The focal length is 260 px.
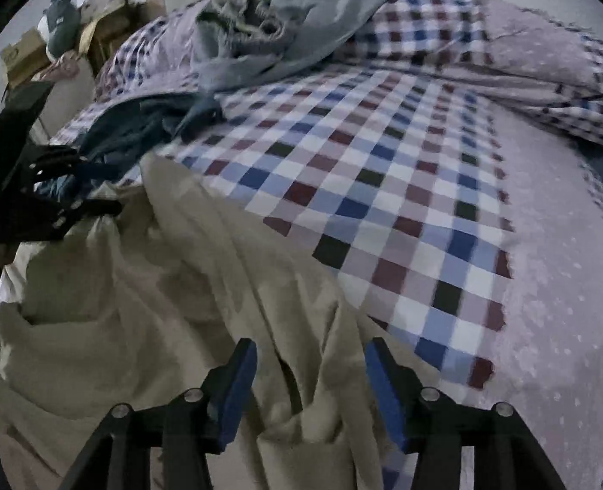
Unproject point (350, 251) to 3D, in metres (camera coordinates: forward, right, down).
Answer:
(0.193, 0.036, 0.004)

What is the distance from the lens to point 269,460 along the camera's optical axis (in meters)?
0.104

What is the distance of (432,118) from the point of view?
1.031 ft

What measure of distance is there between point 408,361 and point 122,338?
0.205m

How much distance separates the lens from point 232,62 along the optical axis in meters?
0.349

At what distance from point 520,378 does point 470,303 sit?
0.075 metres

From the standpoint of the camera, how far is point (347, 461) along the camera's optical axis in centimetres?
10.3

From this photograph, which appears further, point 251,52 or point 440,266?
point 251,52

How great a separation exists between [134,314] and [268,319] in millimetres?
112

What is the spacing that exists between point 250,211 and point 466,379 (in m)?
0.210

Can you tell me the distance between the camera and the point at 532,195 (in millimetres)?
225

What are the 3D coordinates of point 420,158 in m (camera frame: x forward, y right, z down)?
(0.255, 0.126, -0.096)

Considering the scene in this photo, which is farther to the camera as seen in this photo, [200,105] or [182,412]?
[200,105]

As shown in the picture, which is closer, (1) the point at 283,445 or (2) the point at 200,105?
(1) the point at 283,445

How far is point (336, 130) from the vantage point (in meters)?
0.284

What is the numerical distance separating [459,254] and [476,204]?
0.236 ft

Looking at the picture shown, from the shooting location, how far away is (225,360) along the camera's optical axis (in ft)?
0.499

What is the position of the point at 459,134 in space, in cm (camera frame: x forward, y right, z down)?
(29.1, 21.0, -15.7)

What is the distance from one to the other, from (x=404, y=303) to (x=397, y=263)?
3.2 cm

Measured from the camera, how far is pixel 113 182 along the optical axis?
29.2cm

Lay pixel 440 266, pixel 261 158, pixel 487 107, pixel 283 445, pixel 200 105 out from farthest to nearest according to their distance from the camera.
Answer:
1. pixel 487 107
2. pixel 200 105
3. pixel 261 158
4. pixel 440 266
5. pixel 283 445

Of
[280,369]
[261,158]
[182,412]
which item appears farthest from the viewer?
[261,158]

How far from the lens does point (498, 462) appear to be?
37mm
